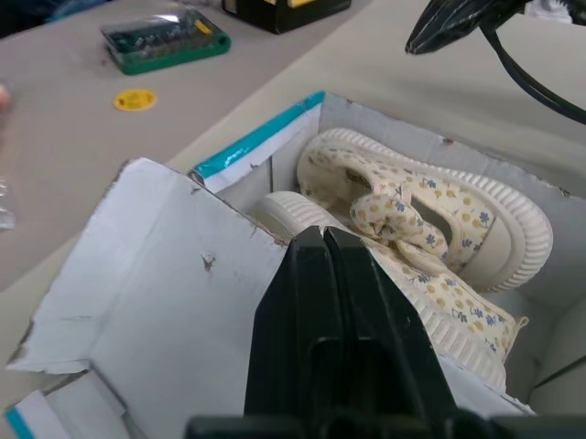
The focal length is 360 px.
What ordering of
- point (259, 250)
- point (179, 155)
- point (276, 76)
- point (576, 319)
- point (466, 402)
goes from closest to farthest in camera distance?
1. point (466, 402)
2. point (259, 250)
3. point (576, 319)
4. point (179, 155)
5. point (276, 76)

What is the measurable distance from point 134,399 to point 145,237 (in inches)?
3.41

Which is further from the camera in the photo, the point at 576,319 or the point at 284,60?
the point at 284,60

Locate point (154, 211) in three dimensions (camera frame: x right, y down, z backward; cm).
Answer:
(-6.9, -0.6, -18.2)

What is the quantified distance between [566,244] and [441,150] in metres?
0.091

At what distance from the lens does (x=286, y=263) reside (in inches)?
2.92

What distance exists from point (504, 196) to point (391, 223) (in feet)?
0.246

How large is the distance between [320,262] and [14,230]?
11.53 inches

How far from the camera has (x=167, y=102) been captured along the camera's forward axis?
396 mm

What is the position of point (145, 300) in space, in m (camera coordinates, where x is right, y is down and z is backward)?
(-0.075, 0.040, -0.184)

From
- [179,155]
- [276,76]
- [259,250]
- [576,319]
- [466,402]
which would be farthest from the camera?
[276,76]

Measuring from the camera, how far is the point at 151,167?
6.95 inches

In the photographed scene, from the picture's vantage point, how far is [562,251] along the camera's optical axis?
0.696ft

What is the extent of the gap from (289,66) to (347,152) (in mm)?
289

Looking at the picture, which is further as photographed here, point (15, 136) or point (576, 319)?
point (15, 136)

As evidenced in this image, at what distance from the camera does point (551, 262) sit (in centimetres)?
22.0

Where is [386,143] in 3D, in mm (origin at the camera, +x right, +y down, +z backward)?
(65, -54, -244)

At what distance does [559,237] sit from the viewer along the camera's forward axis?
0.208 m

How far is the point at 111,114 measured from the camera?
377 millimetres

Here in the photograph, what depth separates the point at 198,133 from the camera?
36.1 cm

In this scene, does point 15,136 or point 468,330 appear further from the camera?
point 15,136

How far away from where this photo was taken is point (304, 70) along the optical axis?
1.479 feet
